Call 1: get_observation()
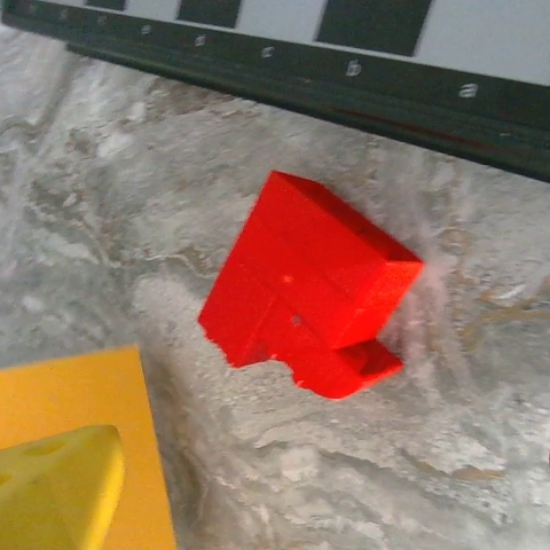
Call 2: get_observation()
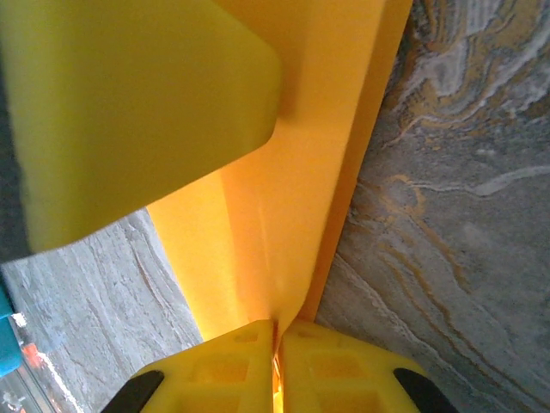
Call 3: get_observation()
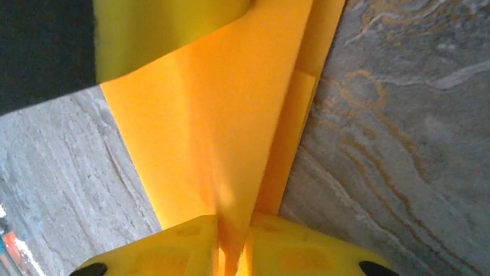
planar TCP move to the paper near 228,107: 0.1 cm left, 3.6 cm up
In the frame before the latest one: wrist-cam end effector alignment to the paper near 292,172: 0.3 cm right, 4.6 cm up
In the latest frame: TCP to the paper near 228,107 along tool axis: 0.7 cm
